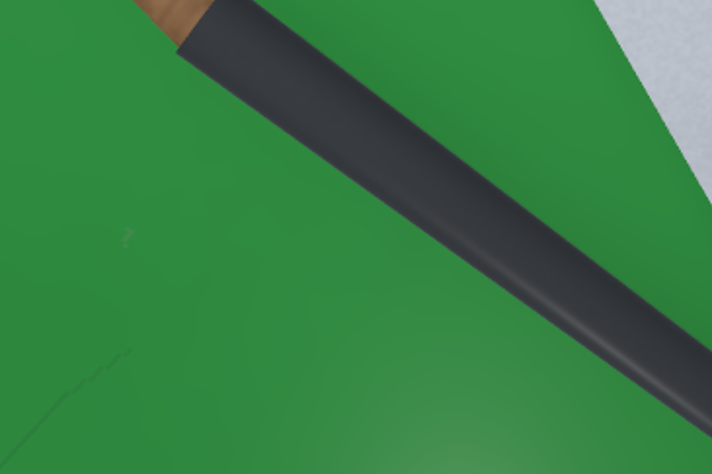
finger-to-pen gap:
28 millimetres
